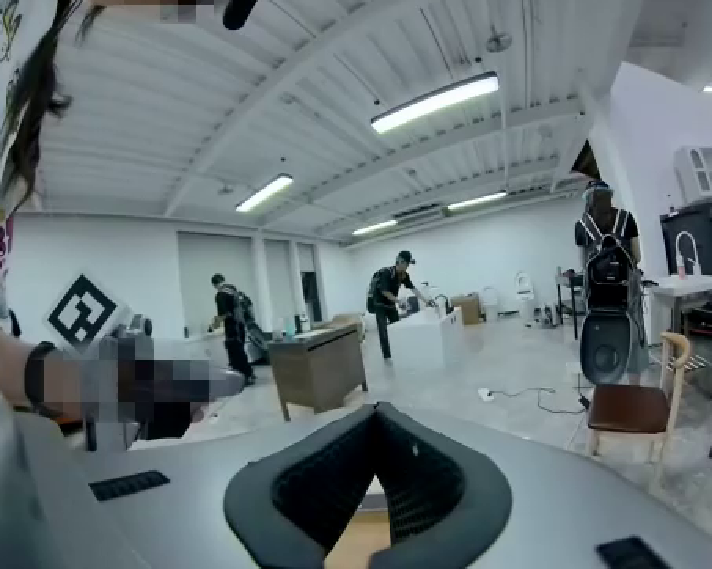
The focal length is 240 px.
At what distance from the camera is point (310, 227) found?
18.402ft

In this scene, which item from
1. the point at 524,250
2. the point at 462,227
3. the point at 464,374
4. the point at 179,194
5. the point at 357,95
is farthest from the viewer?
the point at 462,227

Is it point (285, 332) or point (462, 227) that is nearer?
point (285, 332)

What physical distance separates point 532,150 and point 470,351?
329.3 centimetres

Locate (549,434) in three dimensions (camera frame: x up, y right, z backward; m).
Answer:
(-0.915, 1.159, -1.018)

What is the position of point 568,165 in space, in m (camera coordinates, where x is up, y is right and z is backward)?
(2.040, 3.491, -2.857)

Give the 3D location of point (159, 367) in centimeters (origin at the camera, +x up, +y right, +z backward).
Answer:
(-6.5, -16.2, -16.0)

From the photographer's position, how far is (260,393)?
278.0cm

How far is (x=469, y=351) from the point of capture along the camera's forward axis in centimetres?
308.9

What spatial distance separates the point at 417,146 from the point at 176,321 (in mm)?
4486

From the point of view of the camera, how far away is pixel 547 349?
2.312 m

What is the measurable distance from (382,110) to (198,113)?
6.084ft

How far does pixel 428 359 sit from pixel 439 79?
3.032 m

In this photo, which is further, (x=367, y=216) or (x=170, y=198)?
(x=367, y=216)

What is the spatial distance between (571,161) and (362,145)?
3376 mm

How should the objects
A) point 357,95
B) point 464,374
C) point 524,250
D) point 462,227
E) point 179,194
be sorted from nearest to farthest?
point 357,95 < point 464,374 < point 179,194 < point 524,250 < point 462,227

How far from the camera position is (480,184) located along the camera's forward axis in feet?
12.706

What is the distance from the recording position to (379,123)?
6.378 feet

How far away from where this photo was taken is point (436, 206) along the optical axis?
4.959 meters

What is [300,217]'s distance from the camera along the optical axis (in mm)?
4953

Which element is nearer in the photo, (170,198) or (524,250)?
(170,198)

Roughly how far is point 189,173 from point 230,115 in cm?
114.0

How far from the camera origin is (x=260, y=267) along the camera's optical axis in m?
4.869
